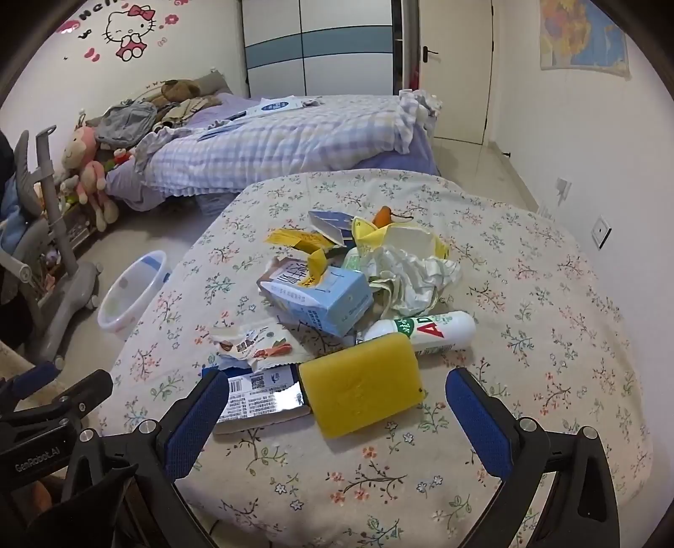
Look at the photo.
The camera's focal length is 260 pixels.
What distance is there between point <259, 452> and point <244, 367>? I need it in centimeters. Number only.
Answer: 7.5
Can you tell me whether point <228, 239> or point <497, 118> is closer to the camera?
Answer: point <228, 239>
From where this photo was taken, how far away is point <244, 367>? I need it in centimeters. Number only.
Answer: 21.1
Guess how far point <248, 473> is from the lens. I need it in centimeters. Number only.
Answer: 16.1
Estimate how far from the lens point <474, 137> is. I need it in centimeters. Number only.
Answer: 215.3
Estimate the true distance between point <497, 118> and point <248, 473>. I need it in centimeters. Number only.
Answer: 311.5
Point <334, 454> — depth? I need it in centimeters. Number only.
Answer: 17.8
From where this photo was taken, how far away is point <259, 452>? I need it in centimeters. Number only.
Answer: 17.6
